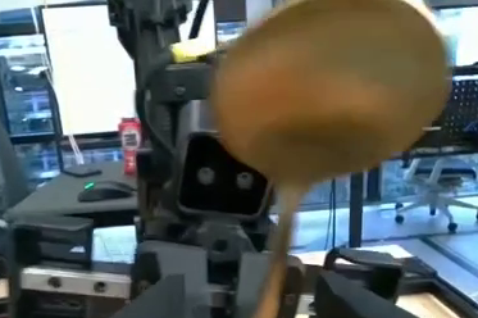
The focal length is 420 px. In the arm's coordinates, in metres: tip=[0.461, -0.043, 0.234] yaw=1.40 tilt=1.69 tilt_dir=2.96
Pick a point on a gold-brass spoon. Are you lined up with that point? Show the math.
Gold-brass spoon: at (329, 91)
Where the gripper would land if lowered vertically: (254, 289)
Offset right in the image ~ 0.017 m
Offset up in the image ~ -0.004 m
Image right, in the arm's axes = (cos(yaw), sin(yaw)) = (cos(1.40), sin(1.40)) = (0.170, 0.985)
Image up, in the arm's axes = (-sin(yaw), cos(yaw)) = (-0.985, 0.170)
Move = offset right * image right + offset up * image up = 0.017 * (0.170, 0.985) + (-0.004) * (-0.985, 0.170) = (0.007, 0.016) m
Goal = tip + move = (0.461, -0.043) + (0.007, 0.016) = (0.468, -0.027) m
Distance to move = sqrt(0.007**2 + 0.016**2) = 0.017 m
Lined up (within 0.02 m)? 0.017 < 0.02, so yes
